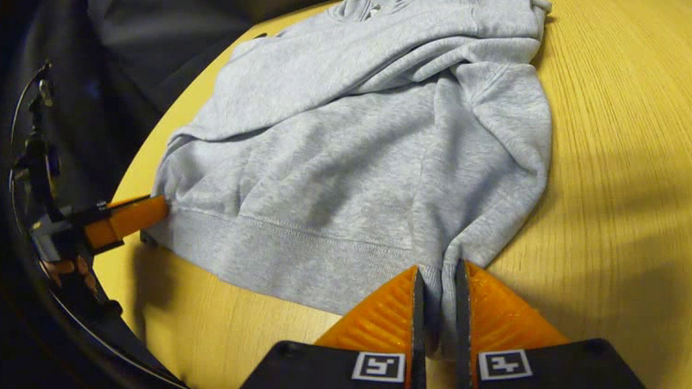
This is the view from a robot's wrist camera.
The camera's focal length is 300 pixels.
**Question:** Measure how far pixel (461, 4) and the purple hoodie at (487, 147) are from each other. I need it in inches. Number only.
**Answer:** Can't see any purple hoodie

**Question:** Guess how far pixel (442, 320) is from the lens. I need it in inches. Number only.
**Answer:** 4.6

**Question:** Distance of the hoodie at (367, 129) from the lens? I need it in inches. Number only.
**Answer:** 7.9

